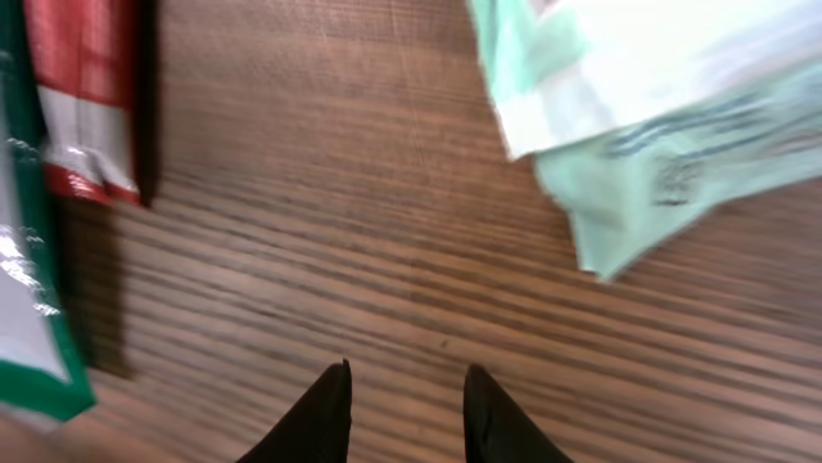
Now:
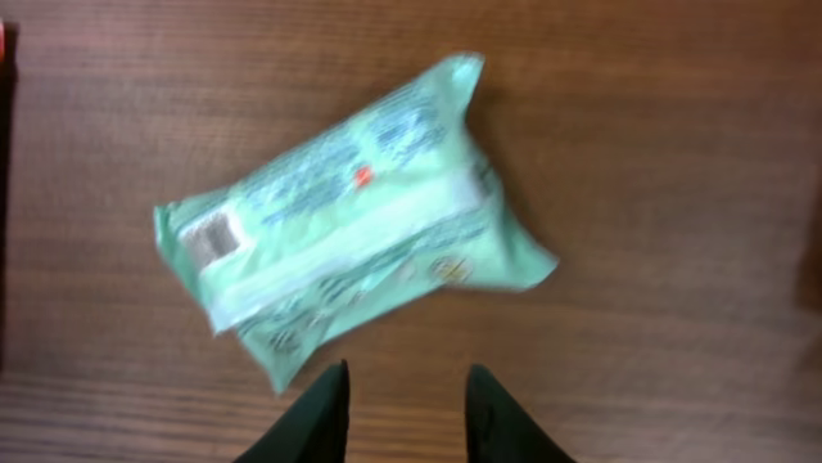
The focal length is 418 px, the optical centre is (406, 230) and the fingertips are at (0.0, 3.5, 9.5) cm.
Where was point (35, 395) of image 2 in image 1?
[202, 221]
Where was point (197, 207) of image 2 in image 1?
out of view
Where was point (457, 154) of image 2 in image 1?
out of view
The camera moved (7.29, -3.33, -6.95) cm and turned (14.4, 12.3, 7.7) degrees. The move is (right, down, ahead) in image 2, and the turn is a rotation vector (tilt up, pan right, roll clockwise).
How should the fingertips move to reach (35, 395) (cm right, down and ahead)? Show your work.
Same point in image 1: (202, 221)
Lens distortion: small, but the shift is too small to rely on once the turn is undone
Depth by eye ≈ 17.4 cm
Right of the camera ≈ -15.7 cm
Down from the camera ≈ 7.0 cm
Offset = (right, down, depth) - fingertips = (-15.7, 7.0, 17.4) - (0.0, 3.5, 9.5) = (-15.7, 3.5, 7.9) cm
Between the fingers? no
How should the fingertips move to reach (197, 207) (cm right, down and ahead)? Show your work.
Same point in image 1: out of view, so can't triangulate
Depth by eye ≈ 14.5 cm
Right of the camera = (x - centre x) · depth / focal length = (197 - 406) · 14.5 / 418 = -7.2 cm
Down from the camera = (y - centre y) · depth / focal length = (207 - 230) · 14.5 / 418 = -0.8 cm
Offset = (right, down, depth) - fingertips = (-7.2, -0.8, 14.5) - (0.0, 3.5, 9.5) = (-7.2, -4.3, 5.0) cm
Between the fingers? no
